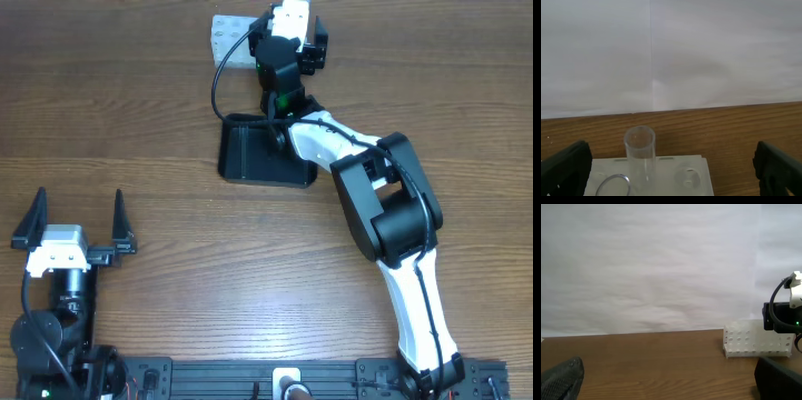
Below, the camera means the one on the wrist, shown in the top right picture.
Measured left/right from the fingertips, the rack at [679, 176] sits 0.004 m to the right.
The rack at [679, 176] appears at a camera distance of 0.135 m.
